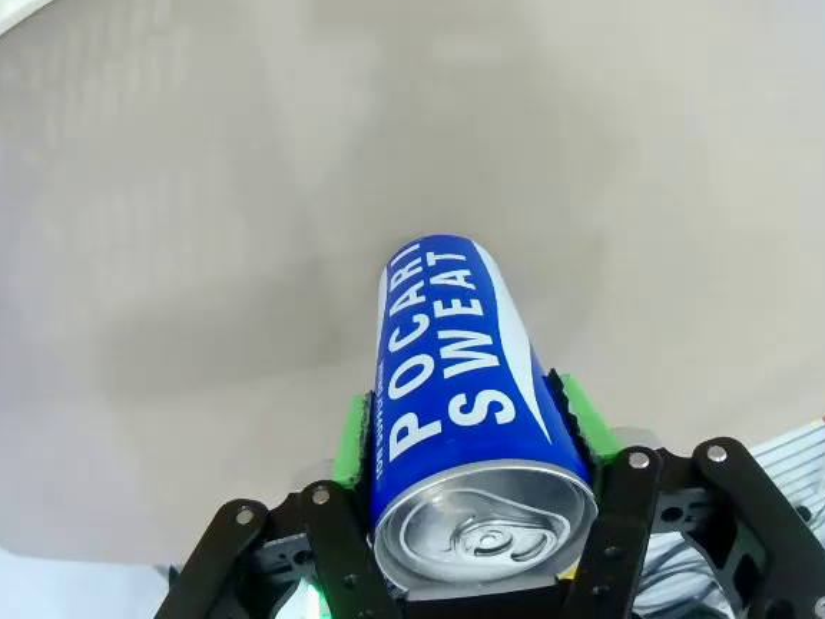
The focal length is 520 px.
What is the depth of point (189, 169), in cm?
19.1
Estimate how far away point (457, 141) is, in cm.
19.6
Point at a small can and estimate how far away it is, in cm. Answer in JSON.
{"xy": [481, 496], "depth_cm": 10.0}
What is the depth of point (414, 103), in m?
0.188
